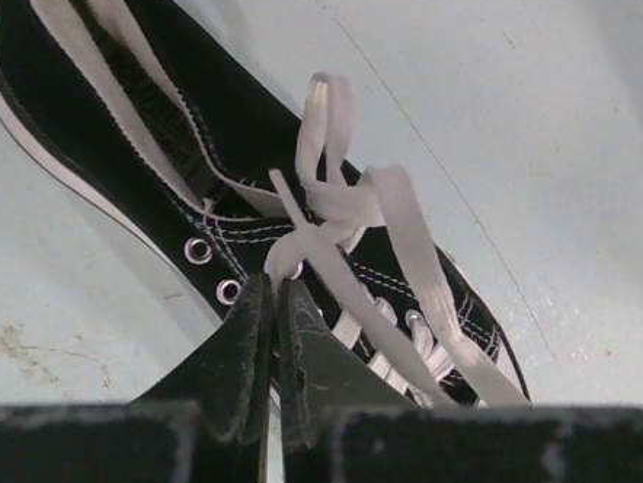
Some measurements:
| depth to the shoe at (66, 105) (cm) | 16.1 |
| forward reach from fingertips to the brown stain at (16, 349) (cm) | 1.2 |
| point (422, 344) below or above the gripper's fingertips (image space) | below |
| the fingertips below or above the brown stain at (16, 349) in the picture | above |
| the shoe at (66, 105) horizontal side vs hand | left |
